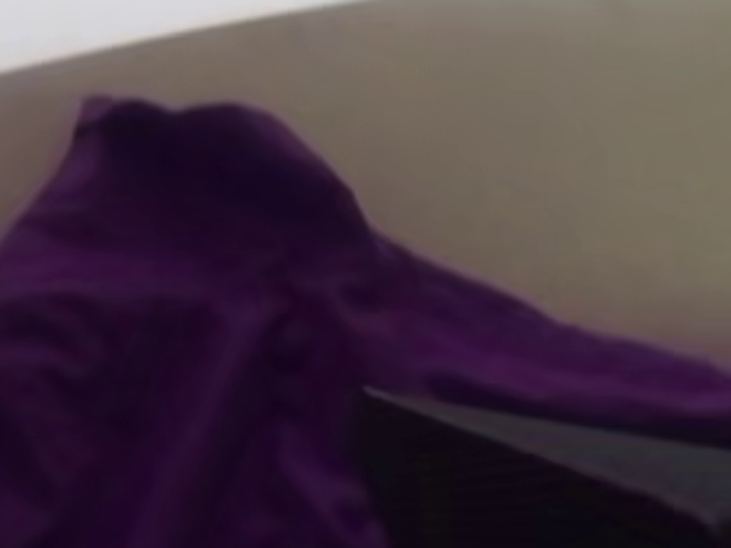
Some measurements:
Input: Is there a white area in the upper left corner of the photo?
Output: Yes, there is.
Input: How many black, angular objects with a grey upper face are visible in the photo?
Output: There is one such object.
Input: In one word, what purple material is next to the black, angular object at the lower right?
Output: Fabric
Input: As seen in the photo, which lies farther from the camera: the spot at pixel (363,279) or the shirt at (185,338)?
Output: the spot at pixel (363,279)
